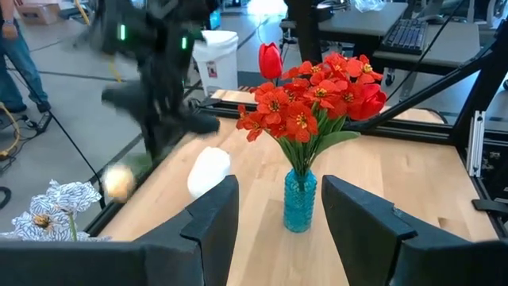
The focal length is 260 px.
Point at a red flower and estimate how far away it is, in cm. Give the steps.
Pixel: (271, 60)
Endpoints: (259, 61), (281, 61)
Size in pixels = 281 - 259 = 22 px
Physical size ≈ 2.9 cm
Distance = focal length × physical size / size in pixels = 260 × 2.9 / 22 = 34.3 cm
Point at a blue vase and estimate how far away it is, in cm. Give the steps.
Pixel: (300, 185)
Endpoints: (284, 200), (314, 202)
Size in pixels = √((314 - 284)² + (202 - 200)²) = 30 px
Physical size ≈ 5.1 cm
Distance = focal length × physical size / size in pixels = 260 × 5.1 / 30 = 44.2 cm
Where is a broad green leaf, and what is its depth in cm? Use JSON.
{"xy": [339, 136], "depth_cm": 32.3}
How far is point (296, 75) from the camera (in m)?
0.34
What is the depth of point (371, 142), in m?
0.70
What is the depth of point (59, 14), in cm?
493.5
